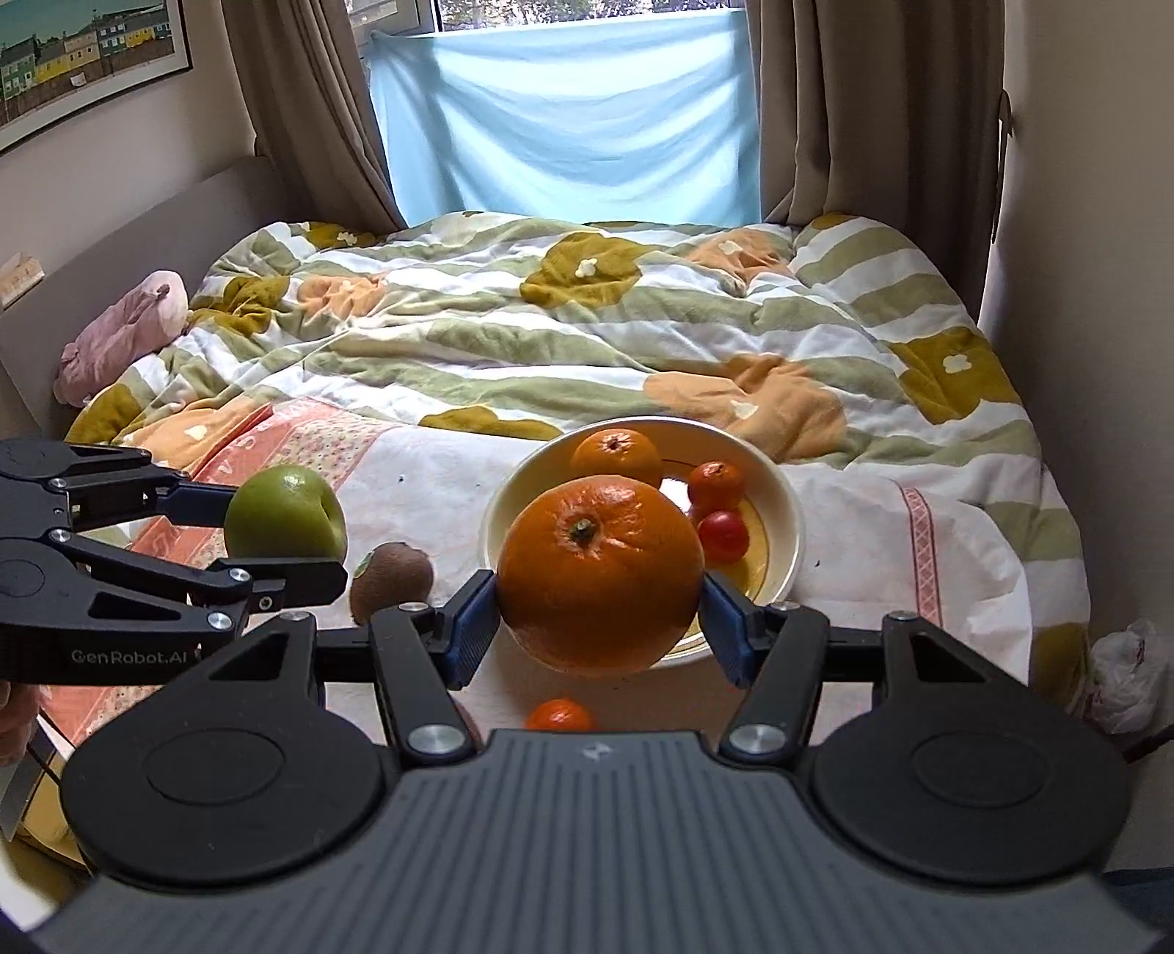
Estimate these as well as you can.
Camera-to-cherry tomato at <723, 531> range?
about 31.7 centimeters

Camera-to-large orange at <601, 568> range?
about 11.7 centimeters

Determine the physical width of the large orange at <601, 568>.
about 4.8 centimeters

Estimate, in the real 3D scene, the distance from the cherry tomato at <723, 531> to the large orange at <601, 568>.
about 21.5 centimeters

